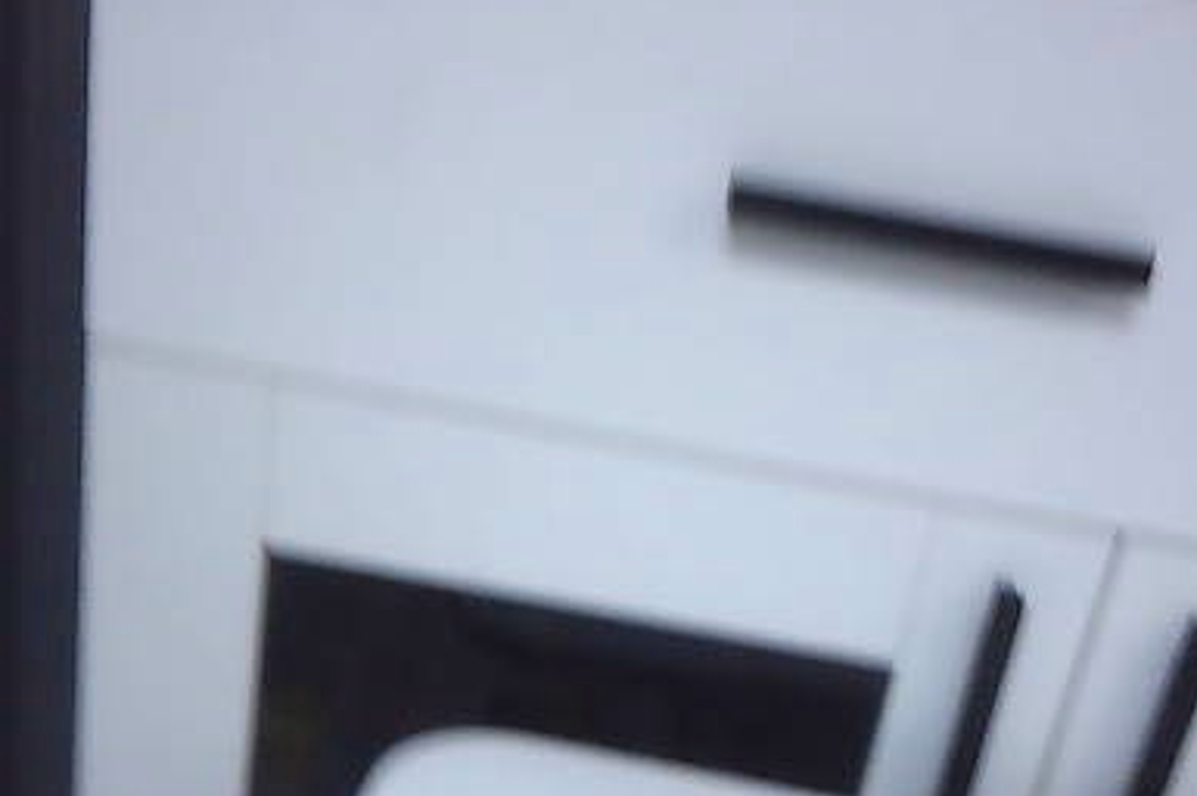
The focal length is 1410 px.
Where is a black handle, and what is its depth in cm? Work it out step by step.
Pixel: (1095, 268)
Endpoints: (729, 199), (1148, 275)
Apparent size = √((1148 − 729)² + (275 − 199)²) = 426 px
Real size ≈ 14.7 cm
Distance from the camera = focal length × real size / apparent size = 1410 × 14.7 / 426 = 48.7 cm
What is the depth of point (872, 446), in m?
0.535
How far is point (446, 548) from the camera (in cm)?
56.2
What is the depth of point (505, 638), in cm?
58.0
